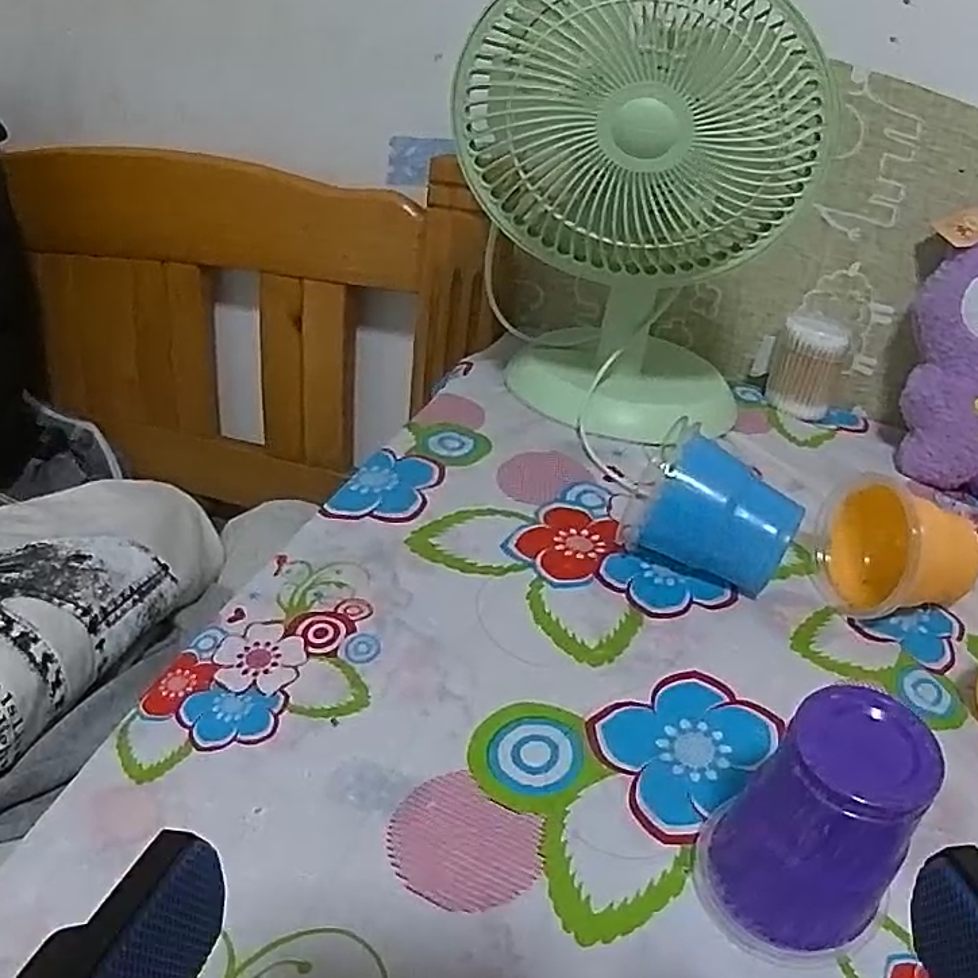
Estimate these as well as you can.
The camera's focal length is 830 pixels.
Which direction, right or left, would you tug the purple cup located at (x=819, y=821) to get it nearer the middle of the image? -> Left
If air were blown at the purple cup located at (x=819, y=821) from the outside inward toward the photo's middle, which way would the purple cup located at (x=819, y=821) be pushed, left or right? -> Left
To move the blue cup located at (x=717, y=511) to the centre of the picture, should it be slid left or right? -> Left
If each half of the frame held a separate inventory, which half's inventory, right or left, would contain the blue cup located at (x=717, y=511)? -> Right
